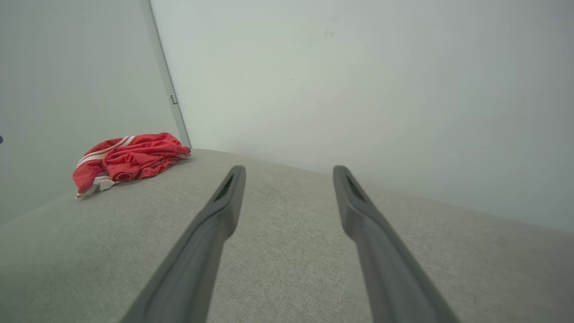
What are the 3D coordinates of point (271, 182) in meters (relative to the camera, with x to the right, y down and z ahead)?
(-0.025, 0.042, 0.391)

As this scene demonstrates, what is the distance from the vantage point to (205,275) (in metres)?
0.065

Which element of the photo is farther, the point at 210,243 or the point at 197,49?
the point at 197,49

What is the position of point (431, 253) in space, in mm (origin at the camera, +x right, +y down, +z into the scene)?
(153, 98, 224)

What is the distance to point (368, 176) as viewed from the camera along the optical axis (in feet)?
1.758

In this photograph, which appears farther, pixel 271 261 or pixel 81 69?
pixel 81 69

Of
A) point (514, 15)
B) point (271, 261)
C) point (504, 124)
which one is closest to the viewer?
point (271, 261)

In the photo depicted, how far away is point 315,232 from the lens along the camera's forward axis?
0.263 metres

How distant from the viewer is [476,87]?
364mm

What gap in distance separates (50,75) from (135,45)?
260 mm

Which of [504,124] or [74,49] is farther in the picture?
[74,49]

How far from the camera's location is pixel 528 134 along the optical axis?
34.6 centimetres

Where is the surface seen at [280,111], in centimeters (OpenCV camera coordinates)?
(-1.6, -13.4, 61.6)

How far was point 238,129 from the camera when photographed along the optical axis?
29.26 inches

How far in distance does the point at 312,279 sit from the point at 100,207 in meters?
0.367

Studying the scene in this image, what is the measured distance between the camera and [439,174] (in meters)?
0.446

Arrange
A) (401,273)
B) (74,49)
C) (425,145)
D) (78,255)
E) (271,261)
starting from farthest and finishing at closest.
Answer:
(74,49), (425,145), (78,255), (271,261), (401,273)

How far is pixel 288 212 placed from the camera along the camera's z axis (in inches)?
11.92

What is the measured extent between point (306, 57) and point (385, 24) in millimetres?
177

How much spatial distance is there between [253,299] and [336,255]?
0.304 feet

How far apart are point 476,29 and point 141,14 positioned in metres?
0.938

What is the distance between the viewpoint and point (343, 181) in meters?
0.093

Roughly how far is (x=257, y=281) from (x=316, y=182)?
0.214m
